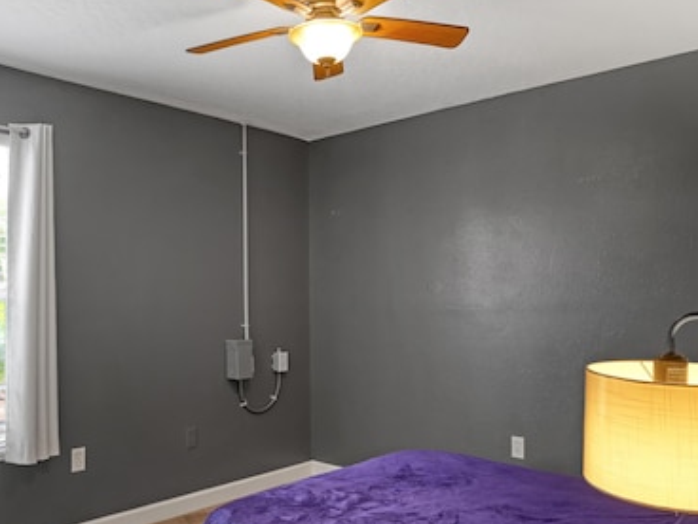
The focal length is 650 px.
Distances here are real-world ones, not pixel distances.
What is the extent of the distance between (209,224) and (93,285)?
899mm

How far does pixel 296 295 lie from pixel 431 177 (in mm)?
1313

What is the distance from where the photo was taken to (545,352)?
12.2ft

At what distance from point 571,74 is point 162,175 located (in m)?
2.40

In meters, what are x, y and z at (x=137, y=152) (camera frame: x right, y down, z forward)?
(-1.26, -0.65, 3.80)

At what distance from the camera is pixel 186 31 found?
288 cm

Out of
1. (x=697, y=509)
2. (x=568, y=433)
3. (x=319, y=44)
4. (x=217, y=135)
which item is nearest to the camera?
(x=697, y=509)

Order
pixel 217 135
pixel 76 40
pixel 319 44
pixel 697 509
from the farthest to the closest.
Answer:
pixel 217 135 → pixel 76 40 → pixel 319 44 → pixel 697 509

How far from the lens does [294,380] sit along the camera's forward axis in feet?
15.4

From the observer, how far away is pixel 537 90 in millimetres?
3795

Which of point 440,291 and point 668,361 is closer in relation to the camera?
point 668,361

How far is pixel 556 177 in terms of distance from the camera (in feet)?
12.2

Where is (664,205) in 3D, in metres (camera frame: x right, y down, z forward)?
(1.57, -0.27, 3.35)

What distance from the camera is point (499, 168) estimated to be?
12.9ft

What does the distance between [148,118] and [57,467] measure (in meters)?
2.07

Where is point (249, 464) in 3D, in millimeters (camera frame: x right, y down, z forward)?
(-681, 1379, 4324)

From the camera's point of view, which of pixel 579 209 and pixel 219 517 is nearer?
pixel 219 517

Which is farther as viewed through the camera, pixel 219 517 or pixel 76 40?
pixel 76 40

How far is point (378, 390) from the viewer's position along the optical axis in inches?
174

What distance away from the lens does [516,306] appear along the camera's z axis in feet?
12.6

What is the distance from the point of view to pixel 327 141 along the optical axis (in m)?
4.79

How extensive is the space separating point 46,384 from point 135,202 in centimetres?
117

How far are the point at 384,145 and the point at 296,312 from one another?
1.35 m
